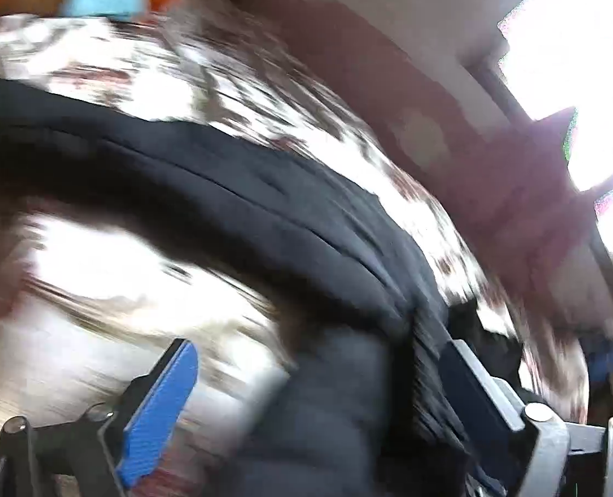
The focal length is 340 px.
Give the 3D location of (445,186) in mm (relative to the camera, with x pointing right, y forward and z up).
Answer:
(509, 1151, 229)

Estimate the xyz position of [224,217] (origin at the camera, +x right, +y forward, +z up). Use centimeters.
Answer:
(-4.3, 17.3, 1.6)

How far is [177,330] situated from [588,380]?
1645 millimetres

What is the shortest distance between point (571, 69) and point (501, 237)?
77.6 cm

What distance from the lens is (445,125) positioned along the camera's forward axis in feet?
3.56

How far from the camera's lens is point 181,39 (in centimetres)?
62.3

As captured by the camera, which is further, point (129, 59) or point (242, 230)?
point (129, 59)

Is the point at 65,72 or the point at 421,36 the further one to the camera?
the point at 421,36

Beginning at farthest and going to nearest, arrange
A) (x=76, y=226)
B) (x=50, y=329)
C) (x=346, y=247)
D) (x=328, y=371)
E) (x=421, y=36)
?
(x=421, y=36) → (x=346, y=247) → (x=328, y=371) → (x=76, y=226) → (x=50, y=329)

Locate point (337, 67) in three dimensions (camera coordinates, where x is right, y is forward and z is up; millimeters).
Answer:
(110, 1112, 669)

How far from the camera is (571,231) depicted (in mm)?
1048

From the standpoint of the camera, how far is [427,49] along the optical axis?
1003mm

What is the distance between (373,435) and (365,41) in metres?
1.26

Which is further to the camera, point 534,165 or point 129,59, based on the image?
point 534,165

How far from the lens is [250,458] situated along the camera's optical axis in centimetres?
10.3

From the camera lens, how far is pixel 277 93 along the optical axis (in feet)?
2.65

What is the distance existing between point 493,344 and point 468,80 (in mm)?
983

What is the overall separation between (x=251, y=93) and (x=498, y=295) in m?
0.96

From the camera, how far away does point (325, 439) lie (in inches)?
4.85

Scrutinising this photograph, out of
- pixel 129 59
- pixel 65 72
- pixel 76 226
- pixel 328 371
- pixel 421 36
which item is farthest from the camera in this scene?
pixel 421 36

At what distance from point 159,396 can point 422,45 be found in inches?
50.66

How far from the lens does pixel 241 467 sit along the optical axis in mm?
99

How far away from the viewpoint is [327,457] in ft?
0.39
